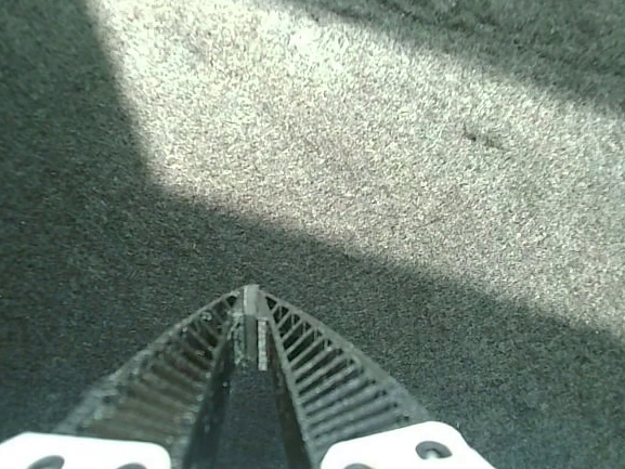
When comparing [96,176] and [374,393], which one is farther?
[96,176]

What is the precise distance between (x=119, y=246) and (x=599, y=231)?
0.15m

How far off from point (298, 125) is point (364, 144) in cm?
2.2

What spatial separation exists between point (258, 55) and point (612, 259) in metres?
0.13

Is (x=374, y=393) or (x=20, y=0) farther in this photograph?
(x=20, y=0)

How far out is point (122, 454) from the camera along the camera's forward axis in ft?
0.24

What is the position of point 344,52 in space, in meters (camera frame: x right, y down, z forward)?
(0.011, -0.059, 0.159)

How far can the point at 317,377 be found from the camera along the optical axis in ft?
0.34

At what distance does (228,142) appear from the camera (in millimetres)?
157

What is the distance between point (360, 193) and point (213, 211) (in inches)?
1.86

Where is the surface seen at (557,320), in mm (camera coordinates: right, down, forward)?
(78, 27, 162)

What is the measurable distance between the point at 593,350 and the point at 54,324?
172 mm

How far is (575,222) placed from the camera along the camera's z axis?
16.1cm

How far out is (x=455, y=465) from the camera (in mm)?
79

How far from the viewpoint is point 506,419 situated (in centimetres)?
16.1

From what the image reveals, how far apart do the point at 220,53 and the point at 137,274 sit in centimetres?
7.6

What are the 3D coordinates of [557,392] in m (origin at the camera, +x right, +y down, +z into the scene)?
(0.078, 0.050, 0.162)

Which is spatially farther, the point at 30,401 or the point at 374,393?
the point at 30,401

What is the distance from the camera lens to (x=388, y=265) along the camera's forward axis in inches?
6.26

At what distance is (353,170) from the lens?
159mm

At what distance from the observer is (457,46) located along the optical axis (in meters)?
0.16
